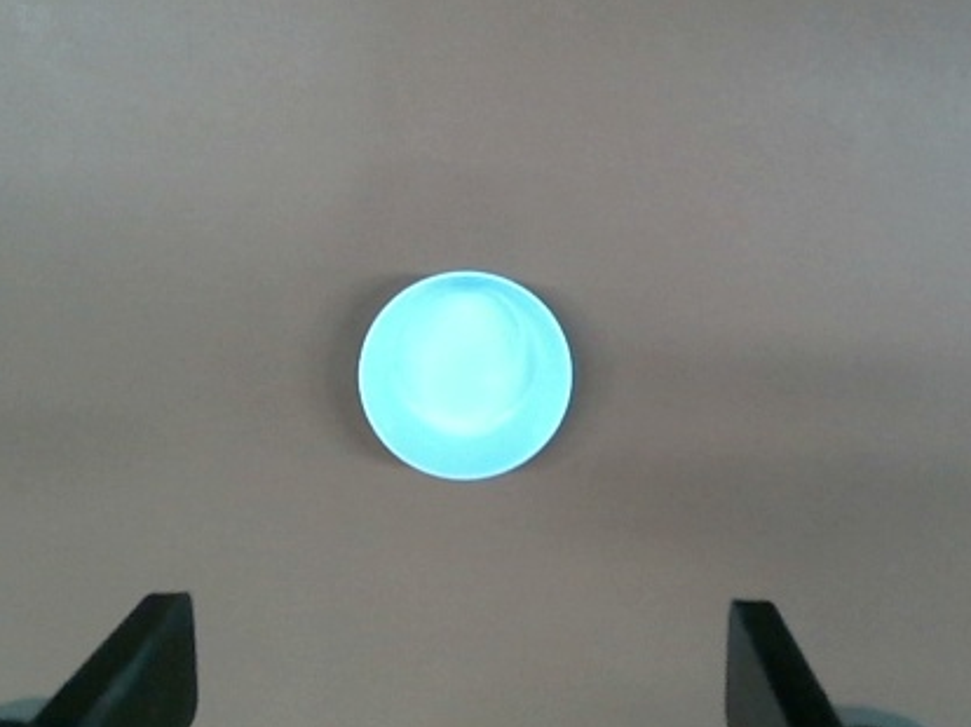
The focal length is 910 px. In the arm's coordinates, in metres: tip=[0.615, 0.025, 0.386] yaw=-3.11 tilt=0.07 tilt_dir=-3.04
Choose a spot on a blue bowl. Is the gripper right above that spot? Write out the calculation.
Blue bowl: pixel (465, 378)
Spot straight below the gripper: (460, 318)
Gap right in the image ≈ 0.003 m
Gap up in the image ≈ -0.037 m
Image right, in the arm's axes = (cos(yaw), sin(yaw)) = (cos(-3.11), sin(-3.11)) = (-1.000, -0.032)
Image up, in the arm's axes = (-sin(yaw), cos(yaw)) = (0.032, -1.000)
Move = gap right × image right + gap up × image up = 0.003 × (-1.000, -0.032) + (-0.037) × (0.032, -1.000) = (-0.004, 0.037) m
New position = tip + move = (0.615, 0.025) + (-0.004, 0.037) = (0.611, 0.062) m
Distance to move = √((-0.004)² + 0.037²) = 0.037 m
Lined up (within 0.02 m)? 0.037 ≥ 0.02, so no
